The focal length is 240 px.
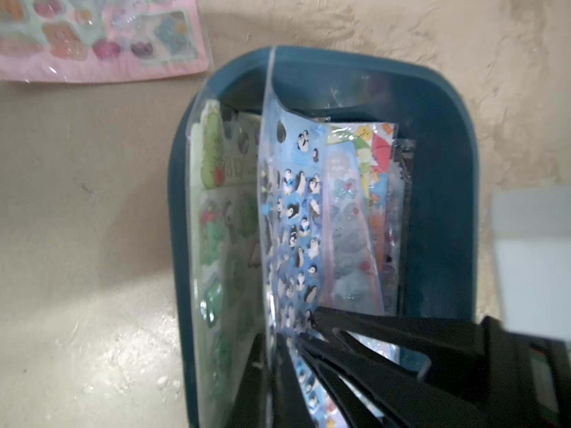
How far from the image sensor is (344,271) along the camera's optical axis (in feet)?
0.51

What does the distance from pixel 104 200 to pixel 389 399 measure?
158mm

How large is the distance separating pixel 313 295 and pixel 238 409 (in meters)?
0.09

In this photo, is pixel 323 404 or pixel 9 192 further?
pixel 9 192

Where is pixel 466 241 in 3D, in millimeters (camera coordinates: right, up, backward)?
(112, -16, -157)

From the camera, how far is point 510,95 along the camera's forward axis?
0.27m

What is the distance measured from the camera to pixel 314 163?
0.14 metres

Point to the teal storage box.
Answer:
(439,186)

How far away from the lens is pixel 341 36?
0.17 meters

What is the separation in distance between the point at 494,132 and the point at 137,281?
34.3 centimetres

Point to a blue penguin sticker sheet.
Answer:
(294,222)

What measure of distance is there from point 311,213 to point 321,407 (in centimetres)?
9.0

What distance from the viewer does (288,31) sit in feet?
0.51

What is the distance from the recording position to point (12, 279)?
10.7cm

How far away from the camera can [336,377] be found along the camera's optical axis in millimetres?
125

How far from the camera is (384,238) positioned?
0.17 meters

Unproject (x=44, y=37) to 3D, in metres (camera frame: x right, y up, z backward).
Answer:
(-0.114, 0.078, -0.103)

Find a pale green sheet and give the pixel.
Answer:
(212, 229)

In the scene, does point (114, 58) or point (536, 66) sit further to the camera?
point (536, 66)

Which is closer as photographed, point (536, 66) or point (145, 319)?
point (145, 319)
